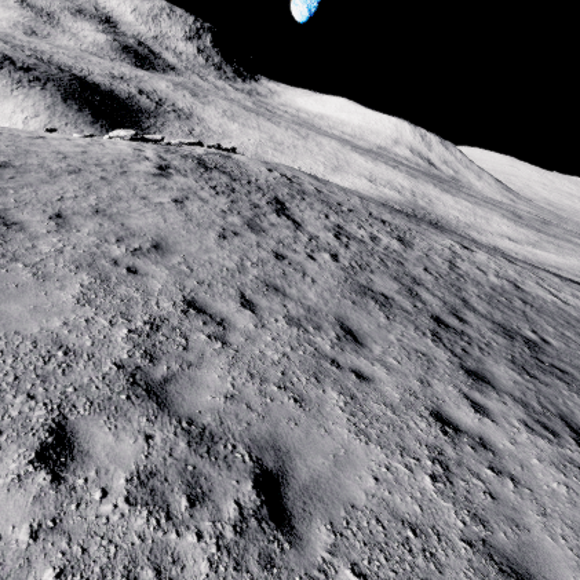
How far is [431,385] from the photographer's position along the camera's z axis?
7.29m

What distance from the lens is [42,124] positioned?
67395mm

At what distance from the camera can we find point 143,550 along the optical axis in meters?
3.58

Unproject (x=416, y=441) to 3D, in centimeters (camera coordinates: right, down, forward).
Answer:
(163, 189, 579)

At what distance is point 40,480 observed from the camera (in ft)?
12.5

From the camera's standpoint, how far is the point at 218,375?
18.9 ft

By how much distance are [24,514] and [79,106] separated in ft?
286

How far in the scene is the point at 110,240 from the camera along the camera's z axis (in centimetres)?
849

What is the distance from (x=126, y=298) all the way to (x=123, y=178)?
7368mm

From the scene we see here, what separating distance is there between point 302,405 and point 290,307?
278 centimetres

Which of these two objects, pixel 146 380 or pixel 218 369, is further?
pixel 218 369

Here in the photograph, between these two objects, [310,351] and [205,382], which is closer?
[205,382]

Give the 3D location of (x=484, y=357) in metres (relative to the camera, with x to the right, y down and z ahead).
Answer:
(4.01, 1.34, 9.08)

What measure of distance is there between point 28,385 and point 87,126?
79.5m

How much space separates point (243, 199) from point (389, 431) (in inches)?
439

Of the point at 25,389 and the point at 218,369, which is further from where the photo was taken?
the point at 218,369

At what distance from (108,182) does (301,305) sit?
6.97 metres

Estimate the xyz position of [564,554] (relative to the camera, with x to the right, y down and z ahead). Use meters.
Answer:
(2.88, 2.73, 4.83)

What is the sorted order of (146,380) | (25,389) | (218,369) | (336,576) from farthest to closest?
(218,369)
(146,380)
(25,389)
(336,576)

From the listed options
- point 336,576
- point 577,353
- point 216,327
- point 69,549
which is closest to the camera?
point 69,549

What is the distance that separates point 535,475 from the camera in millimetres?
5920

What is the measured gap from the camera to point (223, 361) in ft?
19.9

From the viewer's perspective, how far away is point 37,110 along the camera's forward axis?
6940cm
